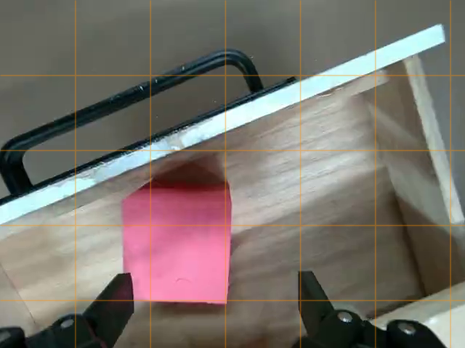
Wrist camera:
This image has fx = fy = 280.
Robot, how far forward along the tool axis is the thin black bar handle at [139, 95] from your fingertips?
Approximately 0.018 m.
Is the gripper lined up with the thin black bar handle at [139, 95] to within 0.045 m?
No.
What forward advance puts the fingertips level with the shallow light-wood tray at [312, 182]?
Approximately 0.058 m.
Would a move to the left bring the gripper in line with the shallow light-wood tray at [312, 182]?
No.
